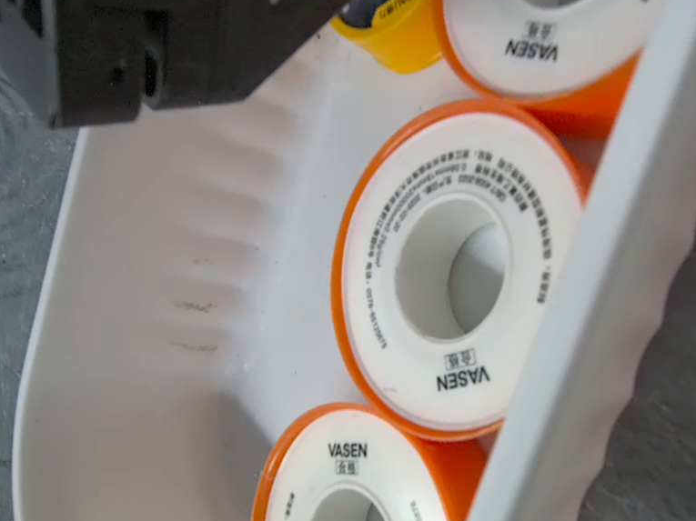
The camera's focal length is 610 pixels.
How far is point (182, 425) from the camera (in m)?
0.210
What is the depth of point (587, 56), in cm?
12.3
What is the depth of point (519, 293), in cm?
12.8
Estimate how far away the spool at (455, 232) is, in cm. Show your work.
Physical span ≈ 7.1 cm
Edge pixels: (385, 415), (505, 104)
Apparent span = √((505 - 385)² + (415 - 104)²) = 333 px
Distance from the camera = focal length · physical span / apparent span = 610 · 7.1 / 333 = 13.0 cm
